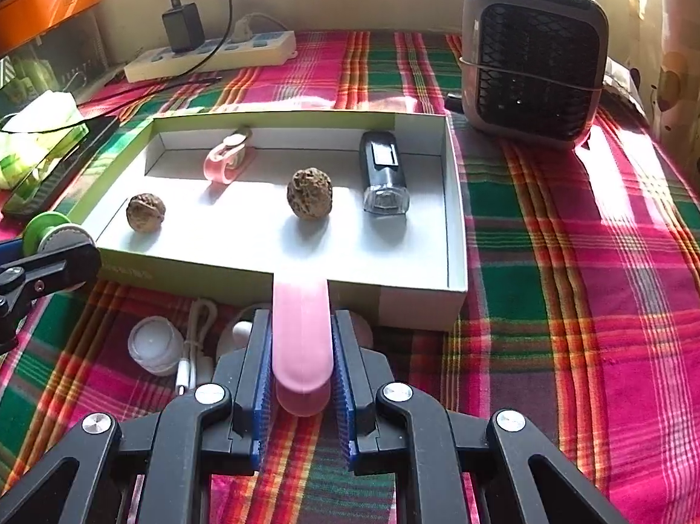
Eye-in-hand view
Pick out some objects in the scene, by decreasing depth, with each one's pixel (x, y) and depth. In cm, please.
1. white cable: [243, 31]; 45.1 cm
2. white power strip: [271, 48]; 41.8 cm
3. green cardboard box: [227, 245]; 22.6 cm
4. white round container: [156, 345]; 16.4 cm
5. white cable: [187, 369]; 15.7 cm

